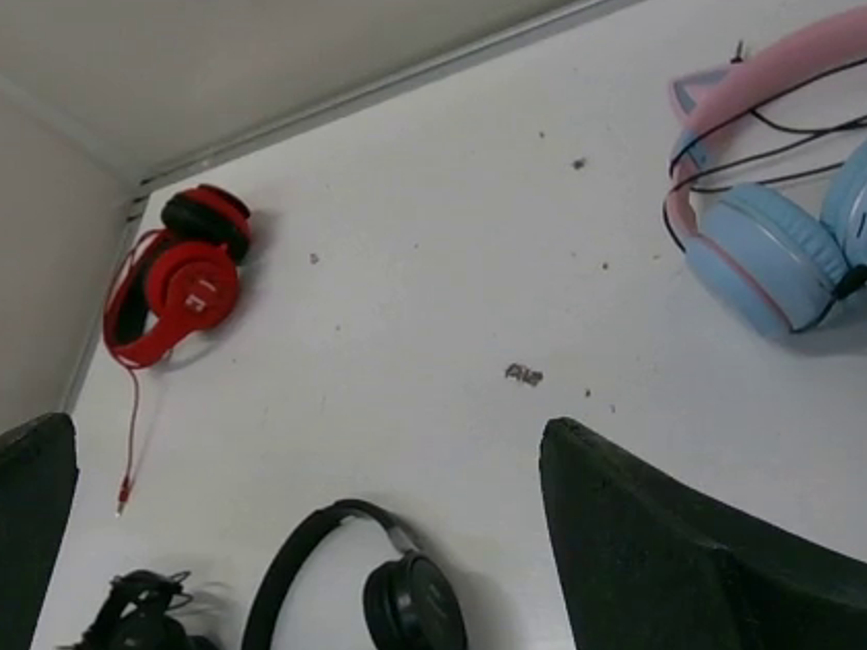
Compute the depth of the round earcup at pixel (760, 252) in camera coordinates. I need it in centimeters.
=> 39.1 cm
The round earcup at pixel (760, 252) width? I need it in centimeters.
=> 7.3 cm
